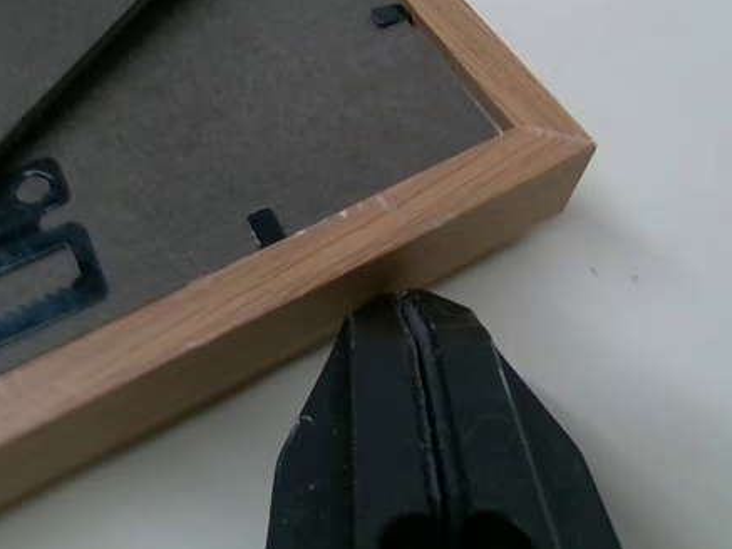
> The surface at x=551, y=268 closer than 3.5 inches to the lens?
nope
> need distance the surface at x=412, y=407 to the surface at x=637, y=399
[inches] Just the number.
2.0
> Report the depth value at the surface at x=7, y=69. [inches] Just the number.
4.2
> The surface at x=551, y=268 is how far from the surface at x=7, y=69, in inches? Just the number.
3.8
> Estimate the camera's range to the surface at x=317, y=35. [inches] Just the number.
4.5
